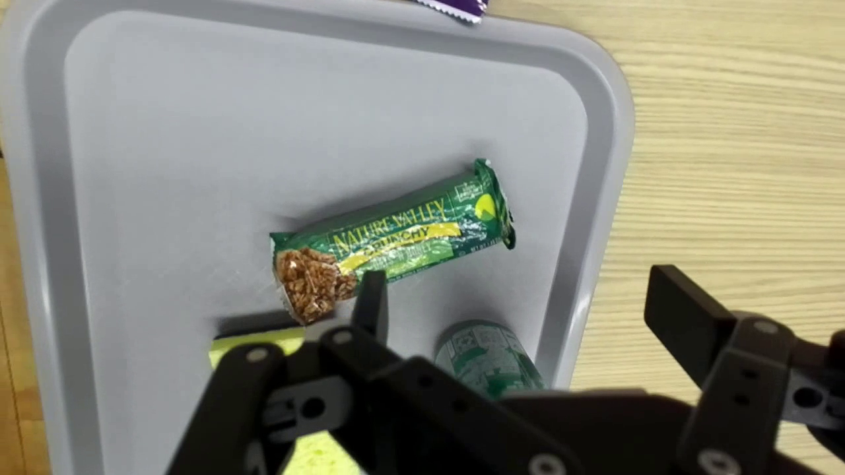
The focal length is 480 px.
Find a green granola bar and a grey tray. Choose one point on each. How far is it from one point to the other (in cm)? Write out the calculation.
Green granola bar: pixel (403, 231), depth ≈ 24.9 cm
Grey tray: pixel (166, 165), depth ≈ 24.6 cm
Difference in the image plane ≈ 12.5 cm
Depth difference = 24.9 - 24.6 = 0.3 cm
Total distance = √(difference in the image plane² + depth difference²) = √(12.5² + 0.3²) = 12.5 cm
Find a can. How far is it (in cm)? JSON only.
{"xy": [488, 357], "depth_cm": 25.8}
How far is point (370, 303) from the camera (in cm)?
13.2
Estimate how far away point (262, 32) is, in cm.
23.0
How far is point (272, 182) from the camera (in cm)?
25.6
